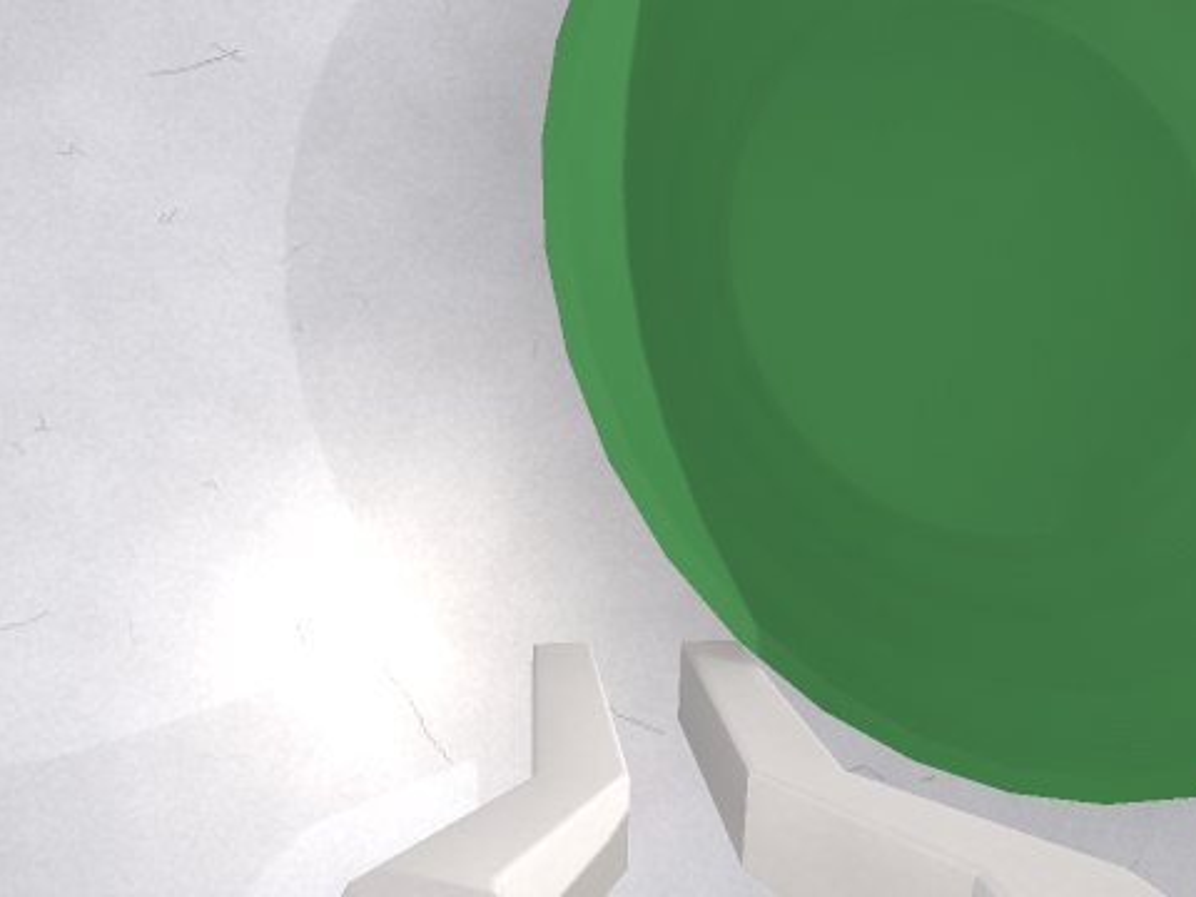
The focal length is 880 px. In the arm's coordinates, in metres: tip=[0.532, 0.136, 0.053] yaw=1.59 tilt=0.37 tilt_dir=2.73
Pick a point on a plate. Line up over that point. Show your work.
Plate: at (943, 360)
Going straight down, the gripper lands at: (604, 667)
Gap right in the picture ≈ 0.054 m
Gap up in the picture ≈ 0.045 m
Picture right, in the arm's axes = (cos(yaw), sin(yaw)) = (cos(1.59), sin(1.59)) = (-0.019, 1.000)
Picture up, in the arm's axes = (-sin(yaw), cos(yaw)) = (-1.000, -0.019)
Move = gap right * picture right + gap up * picture up = 0.054 * (-0.019, 1.000) + 0.045 * (-1.000, -0.019) = (-0.046, 0.053) m
Goal = tip + move = (0.532, 0.136) + (-0.046, 0.053) = (0.486, 0.189) m
Length of the move = sqrt((-0.046)^2 + 0.053^2) = 0.070 m
Already lined up (within 0.02 m)? 0.070 >= 0.02, so no
